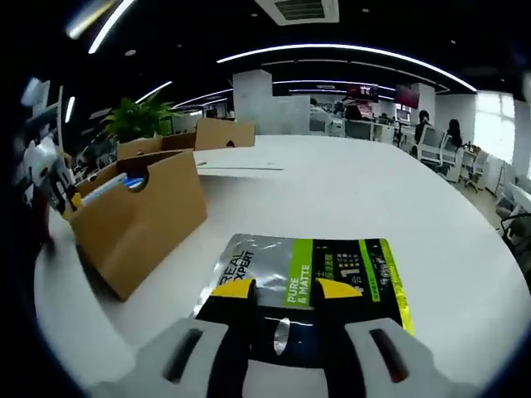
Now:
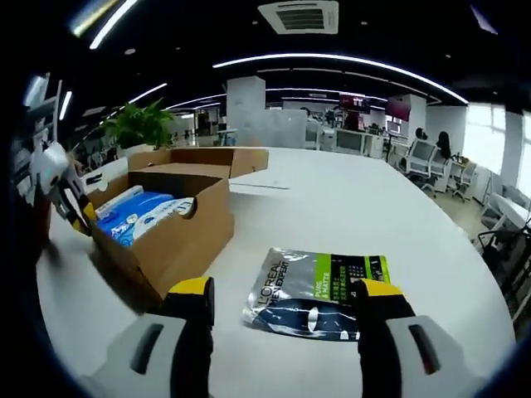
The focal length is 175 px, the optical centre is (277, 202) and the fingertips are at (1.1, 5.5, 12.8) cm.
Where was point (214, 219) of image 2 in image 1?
[174, 196]
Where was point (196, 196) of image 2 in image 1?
[148, 168]
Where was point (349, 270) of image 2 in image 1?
[338, 260]
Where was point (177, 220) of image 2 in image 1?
[121, 194]
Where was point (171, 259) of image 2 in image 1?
[115, 238]
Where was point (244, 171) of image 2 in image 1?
[217, 144]
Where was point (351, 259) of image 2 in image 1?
[341, 244]
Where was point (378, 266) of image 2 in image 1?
[379, 252]
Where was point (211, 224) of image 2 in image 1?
[170, 201]
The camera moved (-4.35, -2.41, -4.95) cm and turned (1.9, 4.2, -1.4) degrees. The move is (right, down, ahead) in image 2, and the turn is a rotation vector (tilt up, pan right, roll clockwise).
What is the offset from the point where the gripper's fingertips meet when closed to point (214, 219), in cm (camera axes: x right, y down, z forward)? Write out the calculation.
In image 1: (174, 196)
Lens distortion: too large to triangulate
Depth by eye ~ 20.2 cm
Right of the camera ~ -7.6 cm
Down from the camera ~ 2.1 cm
Offset = (right, down, depth) - fingertips = (-7.6, 2.1, 20.2) - (1.1, 5.5, 12.8) = (-8.7, -3.4, 7.4) cm
Would the fingertips close on that exact spot? no
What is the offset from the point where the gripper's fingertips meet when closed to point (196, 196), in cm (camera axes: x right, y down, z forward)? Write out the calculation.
In image 1: (148, 168)
Lens distortion: too large to triangulate
Depth by eye ~ 16.6 cm
Right of the camera ~ -8.3 cm
Down from the camera ~ -0.5 cm
Offset = (right, down, depth) - fingertips = (-8.3, -0.5, 16.6) - (1.1, 5.5, 12.8) = (-9.4, -6.0, 3.8) cm
Would the fingertips close on that exact spot? no
